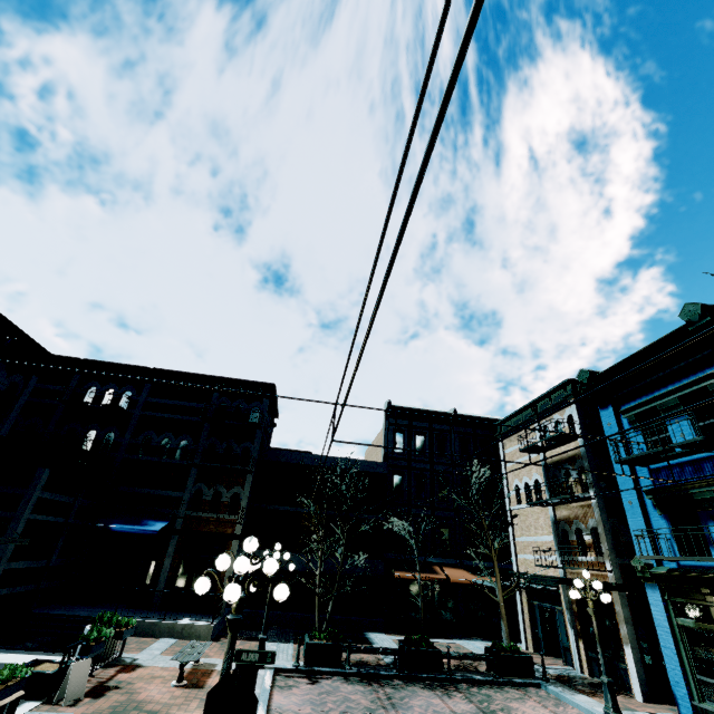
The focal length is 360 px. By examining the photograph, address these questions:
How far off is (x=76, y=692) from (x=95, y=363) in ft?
57.8

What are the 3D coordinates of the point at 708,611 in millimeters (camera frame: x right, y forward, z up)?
(10314, 10461, -7470)

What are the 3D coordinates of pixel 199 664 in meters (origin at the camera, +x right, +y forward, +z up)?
(-5.16, 11.68, -10.06)

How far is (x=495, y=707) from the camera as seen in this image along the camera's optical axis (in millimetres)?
10773

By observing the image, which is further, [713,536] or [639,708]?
[639,708]

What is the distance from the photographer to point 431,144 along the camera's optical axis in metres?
1.31

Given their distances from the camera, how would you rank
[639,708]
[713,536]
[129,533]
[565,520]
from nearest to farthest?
[713,536], [639,708], [565,520], [129,533]

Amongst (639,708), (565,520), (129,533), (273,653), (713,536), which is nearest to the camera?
(273,653)

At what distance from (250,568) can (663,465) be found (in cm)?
1402

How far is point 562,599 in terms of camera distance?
1631 centimetres

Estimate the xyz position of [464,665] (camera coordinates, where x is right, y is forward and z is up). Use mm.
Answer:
(4370, 14492, -12522)

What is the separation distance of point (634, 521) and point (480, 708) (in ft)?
26.8

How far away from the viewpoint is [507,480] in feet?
72.4

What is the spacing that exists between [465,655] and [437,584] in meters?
8.75

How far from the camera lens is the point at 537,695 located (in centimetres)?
1214

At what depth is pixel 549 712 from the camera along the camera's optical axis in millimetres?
10805

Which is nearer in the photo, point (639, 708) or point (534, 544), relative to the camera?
point (639, 708)

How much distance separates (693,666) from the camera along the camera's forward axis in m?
10.7

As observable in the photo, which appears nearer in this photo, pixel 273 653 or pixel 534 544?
pixel 273 653

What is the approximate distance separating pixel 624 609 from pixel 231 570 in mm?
16762

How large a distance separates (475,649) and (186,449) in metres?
18.0

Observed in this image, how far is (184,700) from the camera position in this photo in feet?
30.0

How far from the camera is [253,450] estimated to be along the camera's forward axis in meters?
20.5
